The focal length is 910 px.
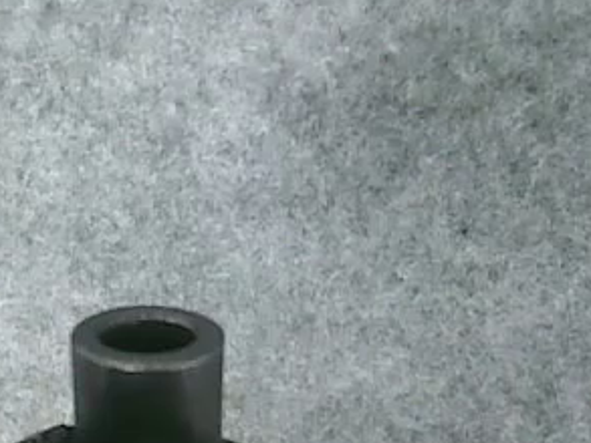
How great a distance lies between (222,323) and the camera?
0.232 metres

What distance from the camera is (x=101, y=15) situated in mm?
236

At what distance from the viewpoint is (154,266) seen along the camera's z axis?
0.232m

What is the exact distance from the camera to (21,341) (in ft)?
0.758

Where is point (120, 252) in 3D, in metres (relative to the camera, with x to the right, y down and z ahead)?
(-0.045, 0.008, 0.233)

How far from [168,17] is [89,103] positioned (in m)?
0.030

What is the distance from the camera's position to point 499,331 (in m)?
0.232

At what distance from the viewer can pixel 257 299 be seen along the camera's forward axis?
0.762 feet

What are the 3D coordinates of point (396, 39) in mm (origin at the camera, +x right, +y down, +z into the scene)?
(25, -45, 236)

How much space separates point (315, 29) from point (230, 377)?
0.298 ft

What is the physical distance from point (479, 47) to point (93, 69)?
0.317 ft

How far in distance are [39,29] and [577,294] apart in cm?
15.2

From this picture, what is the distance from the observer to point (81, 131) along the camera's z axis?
0.768 feet

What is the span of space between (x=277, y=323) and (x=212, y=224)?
0.030m

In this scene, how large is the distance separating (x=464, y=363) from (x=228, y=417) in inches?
2.41

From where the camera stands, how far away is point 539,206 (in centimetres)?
23.4

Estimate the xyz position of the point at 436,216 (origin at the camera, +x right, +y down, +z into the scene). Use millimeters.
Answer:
(35, -1, 234)

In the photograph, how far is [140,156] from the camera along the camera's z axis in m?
0.234
